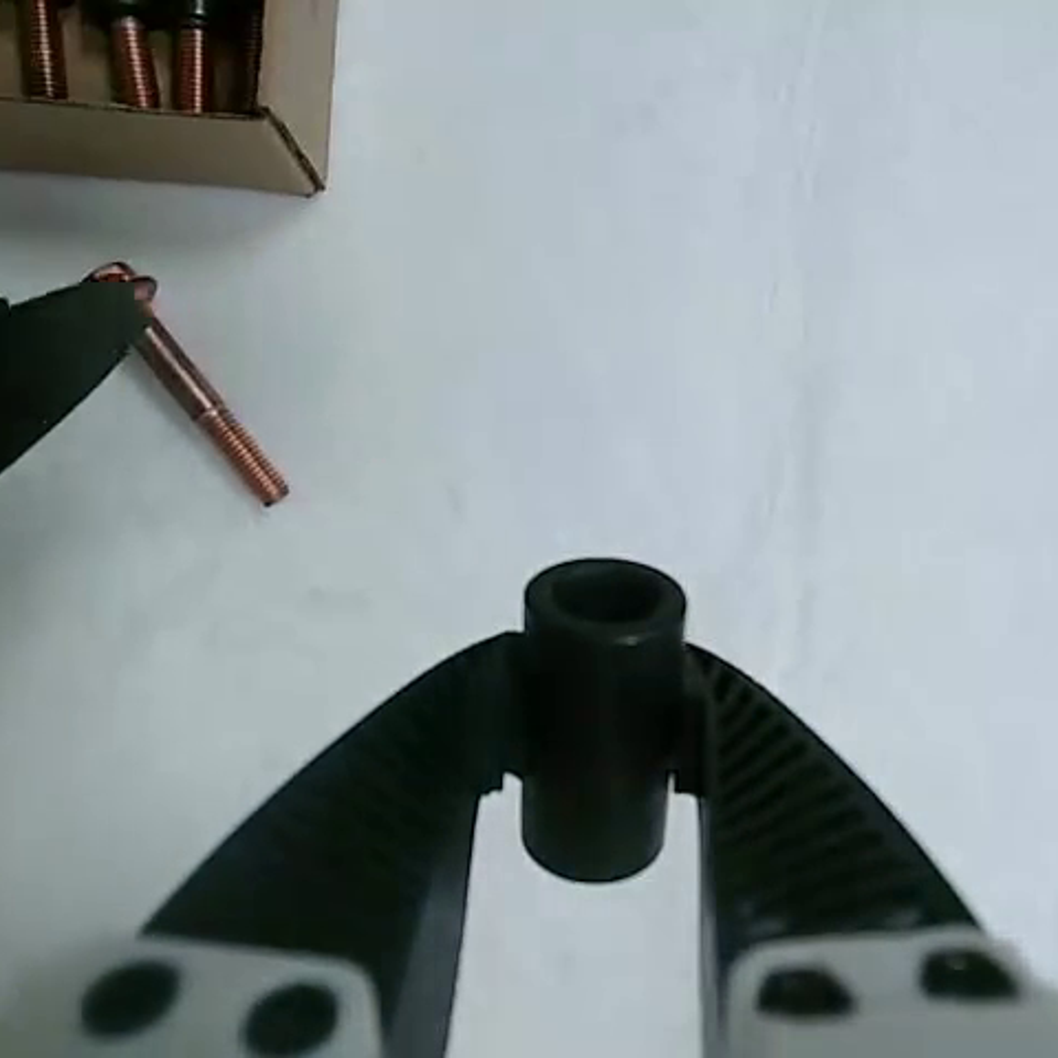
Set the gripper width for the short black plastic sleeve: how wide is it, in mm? roughly 20mm
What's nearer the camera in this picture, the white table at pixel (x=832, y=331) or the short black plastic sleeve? the short black plastic sleeve
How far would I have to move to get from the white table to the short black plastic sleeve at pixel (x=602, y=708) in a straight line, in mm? roughly 189mm
